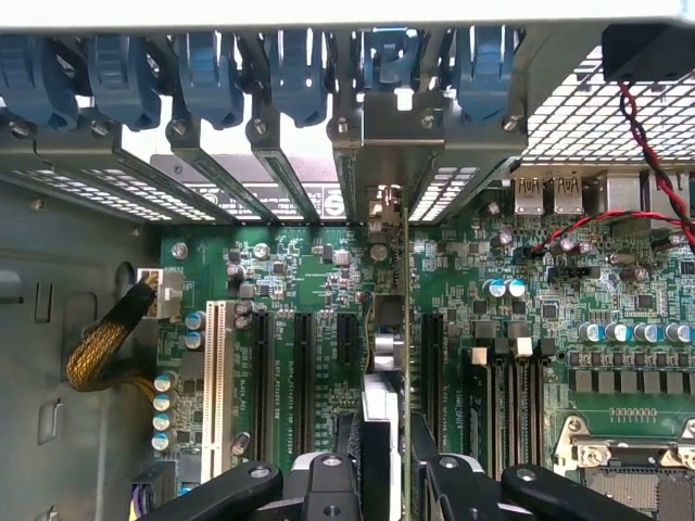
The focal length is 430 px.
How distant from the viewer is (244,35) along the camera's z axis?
0.091 metres

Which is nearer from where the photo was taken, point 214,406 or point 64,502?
point 64,502

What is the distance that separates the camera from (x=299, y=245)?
21.5 cm

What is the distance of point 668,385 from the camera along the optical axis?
0.648 feet

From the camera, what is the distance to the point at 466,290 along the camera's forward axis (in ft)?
0.689

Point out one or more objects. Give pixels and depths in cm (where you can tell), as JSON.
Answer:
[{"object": "gpu", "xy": [390, 345]}, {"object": "blue latches", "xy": [207, 77], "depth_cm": 9.1}, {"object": "green motherboard", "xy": [304, 261], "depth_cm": 21.5}]

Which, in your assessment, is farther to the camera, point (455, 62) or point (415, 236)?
point (415, 236)

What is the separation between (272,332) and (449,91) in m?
0.147

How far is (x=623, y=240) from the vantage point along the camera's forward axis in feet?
0.682

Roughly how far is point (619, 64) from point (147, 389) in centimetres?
22.0

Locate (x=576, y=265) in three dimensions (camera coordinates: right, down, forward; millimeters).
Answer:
(112, 0, 207)

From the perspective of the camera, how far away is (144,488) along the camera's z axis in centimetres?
18.5

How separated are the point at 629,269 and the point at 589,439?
8.3 centimetres

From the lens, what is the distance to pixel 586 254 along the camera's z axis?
207 millimetres

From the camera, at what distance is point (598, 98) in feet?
0.393

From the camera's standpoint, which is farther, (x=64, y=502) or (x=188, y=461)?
(x=188, y=461)

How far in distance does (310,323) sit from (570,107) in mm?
141

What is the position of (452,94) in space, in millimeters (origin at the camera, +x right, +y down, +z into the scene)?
(25, -40, 99)
